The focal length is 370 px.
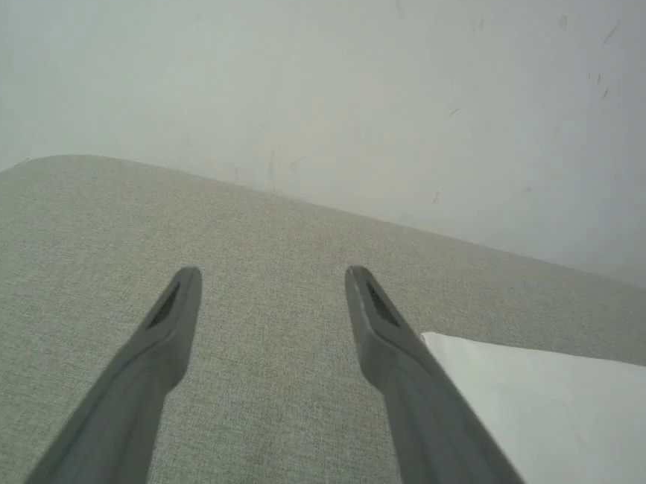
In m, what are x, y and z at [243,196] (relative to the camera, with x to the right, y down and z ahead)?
(-0.091, -0.051, 0.410)

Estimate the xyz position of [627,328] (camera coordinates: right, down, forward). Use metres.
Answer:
(0.275, 0.078, 0.352)

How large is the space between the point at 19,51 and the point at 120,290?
0.514 m

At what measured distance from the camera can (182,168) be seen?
58.5cm

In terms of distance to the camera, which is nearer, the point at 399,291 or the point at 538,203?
the point at 399,291

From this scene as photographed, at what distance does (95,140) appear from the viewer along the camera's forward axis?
564 mm

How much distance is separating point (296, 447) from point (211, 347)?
7.8 cm

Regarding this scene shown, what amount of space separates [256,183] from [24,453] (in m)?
0.478

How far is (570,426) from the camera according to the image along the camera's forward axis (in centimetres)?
24.1

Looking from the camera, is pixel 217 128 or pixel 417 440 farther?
pixel 217 128

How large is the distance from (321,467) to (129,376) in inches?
6.02

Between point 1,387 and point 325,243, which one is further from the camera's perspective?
point 325,243

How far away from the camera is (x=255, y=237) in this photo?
0.341 metres

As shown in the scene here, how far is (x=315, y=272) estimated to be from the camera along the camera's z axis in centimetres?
31.3

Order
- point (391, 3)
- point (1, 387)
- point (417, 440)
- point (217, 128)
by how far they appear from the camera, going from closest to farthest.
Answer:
point (417, 440), point (1, 387), point (391, 3), point (217, 128)

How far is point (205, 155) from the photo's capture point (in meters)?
0.571

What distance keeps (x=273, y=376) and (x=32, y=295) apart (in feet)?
0.565

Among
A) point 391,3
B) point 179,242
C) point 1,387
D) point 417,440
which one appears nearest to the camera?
point 417,440

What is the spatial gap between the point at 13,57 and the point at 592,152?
878mm

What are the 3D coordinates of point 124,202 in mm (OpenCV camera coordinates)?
(-198, -39, 347)

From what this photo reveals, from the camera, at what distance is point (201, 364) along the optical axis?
0.217 m

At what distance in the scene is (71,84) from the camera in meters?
0.515

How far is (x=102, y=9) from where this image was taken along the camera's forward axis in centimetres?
45.7
